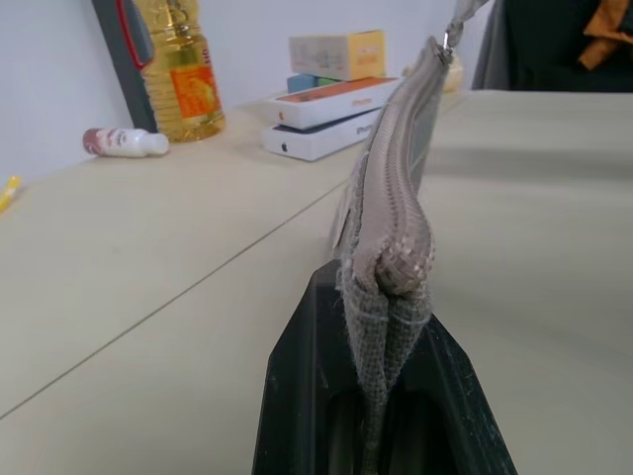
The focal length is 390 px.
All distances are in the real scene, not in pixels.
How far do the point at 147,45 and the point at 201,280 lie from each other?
1.351ft

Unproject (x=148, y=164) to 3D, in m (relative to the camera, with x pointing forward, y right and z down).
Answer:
(0.490, -0.207, -0.093)

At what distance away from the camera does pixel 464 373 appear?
60mm

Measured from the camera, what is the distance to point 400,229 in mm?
62

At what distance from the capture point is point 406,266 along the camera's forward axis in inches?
2.30

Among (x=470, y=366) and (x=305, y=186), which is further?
(x=305, y=186)

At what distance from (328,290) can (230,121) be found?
0.617 meters

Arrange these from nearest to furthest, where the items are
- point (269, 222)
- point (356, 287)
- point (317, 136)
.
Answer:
point (356, 287)
point (269, 222)
point (317, 136)

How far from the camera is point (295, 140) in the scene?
435 millimetres

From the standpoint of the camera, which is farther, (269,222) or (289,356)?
(269,222)

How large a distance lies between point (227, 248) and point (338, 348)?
238mm

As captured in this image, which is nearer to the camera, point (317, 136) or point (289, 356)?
point (289, 356)

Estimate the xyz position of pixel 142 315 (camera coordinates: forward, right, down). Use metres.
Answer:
(0.233, -0.102, 0.045)

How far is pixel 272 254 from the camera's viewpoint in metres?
0.275

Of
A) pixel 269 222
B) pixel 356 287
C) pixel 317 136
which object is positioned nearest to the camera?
pixel 356 287

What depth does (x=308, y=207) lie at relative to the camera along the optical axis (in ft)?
1.100

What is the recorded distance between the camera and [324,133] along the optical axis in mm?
438

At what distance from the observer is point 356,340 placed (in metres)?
0.060

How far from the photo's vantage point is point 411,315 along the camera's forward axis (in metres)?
0.061

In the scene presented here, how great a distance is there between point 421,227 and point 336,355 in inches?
0.96

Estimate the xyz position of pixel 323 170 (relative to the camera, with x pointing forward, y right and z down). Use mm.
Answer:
(406, 10, -71)

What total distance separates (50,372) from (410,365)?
0.699 feet

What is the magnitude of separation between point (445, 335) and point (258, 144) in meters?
0.475
